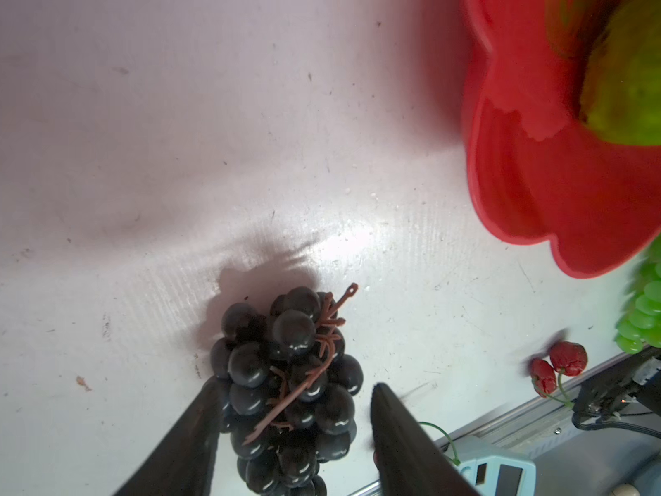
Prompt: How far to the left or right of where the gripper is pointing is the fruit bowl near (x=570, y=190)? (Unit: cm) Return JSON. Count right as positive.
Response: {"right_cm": 16.1}

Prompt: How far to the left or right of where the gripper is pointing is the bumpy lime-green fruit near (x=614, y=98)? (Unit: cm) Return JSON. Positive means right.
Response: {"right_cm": 15.8}

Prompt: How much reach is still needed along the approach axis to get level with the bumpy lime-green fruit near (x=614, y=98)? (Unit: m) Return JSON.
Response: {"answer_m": 0.088}

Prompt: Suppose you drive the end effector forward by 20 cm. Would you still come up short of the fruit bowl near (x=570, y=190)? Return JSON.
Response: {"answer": false}

